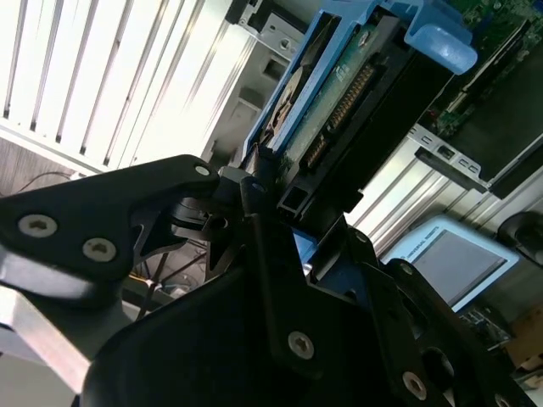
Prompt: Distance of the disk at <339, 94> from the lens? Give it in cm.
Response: Looks like 11.0 cm.

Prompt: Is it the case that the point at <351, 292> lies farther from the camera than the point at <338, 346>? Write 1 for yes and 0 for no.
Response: 1

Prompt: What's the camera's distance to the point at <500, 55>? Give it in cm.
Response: The point at <500, 55> sits about 38.0 cm away.

